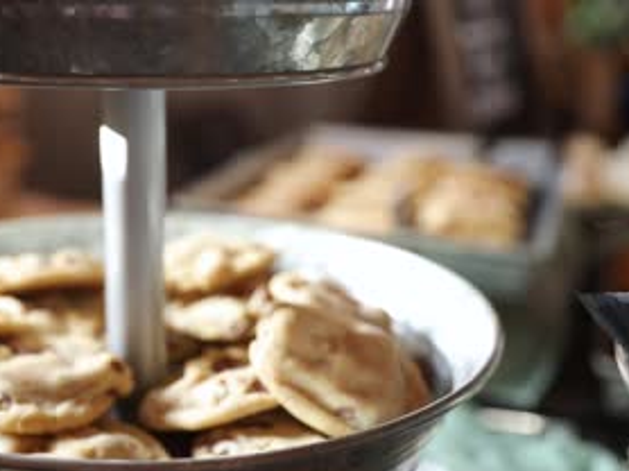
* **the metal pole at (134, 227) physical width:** 2.4 centimeters.
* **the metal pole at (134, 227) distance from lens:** 62.1 centimeters.
